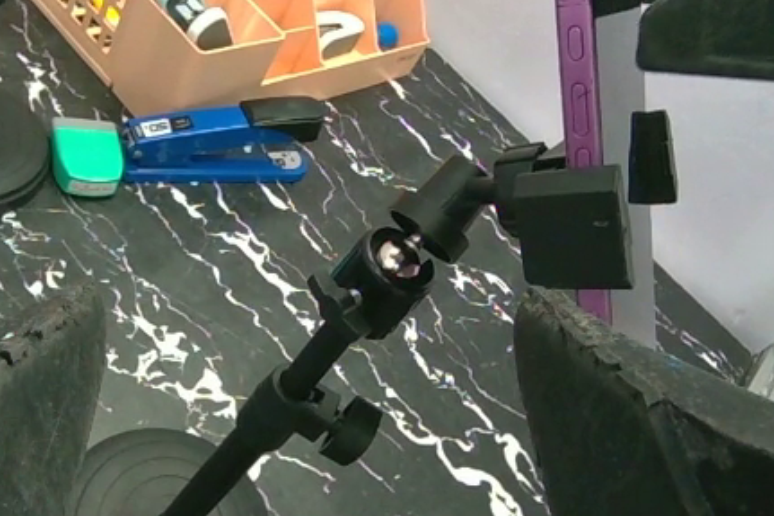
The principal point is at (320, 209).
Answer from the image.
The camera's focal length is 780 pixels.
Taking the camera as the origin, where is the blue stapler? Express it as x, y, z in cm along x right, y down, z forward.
-6.2, -4.6, 54.4
